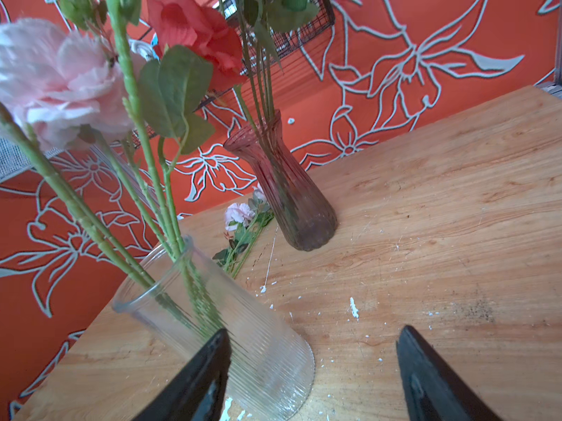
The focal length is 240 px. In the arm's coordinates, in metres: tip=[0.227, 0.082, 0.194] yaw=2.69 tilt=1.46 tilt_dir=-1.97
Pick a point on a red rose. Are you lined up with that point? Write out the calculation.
Red rose: pixel (187, 24)
Spot straight below the gripper: below the image
Offset right in the image: about -0.037 m
Offset up in the image: about 0.170 m
Image right, in the arm's axes = (cos(yaw), sin(yaw)) = (cos(2.69), sin(2.69)) = (-0.900, 0.436)
Image up, in the arm's axes = (-sin(yaw), cos(yaw)) = (-0.436, -0.900)
Move = offset right * image right + offset up * image up = -0.037 * (-0.900, 0.436) + 0.170 * (-0.436, -0.900) = (-0.041, -0.169) m
Target = tip + move = (0.227, 0.082) + (-0.041, -0.169) = (0.186, -0.087) m
Length of the move = sqrt((-0.041)^2 + (-0.169)^2) = 0.174 m
Lined up (within 0.02 m)? 0.174 >= 0.02, so no
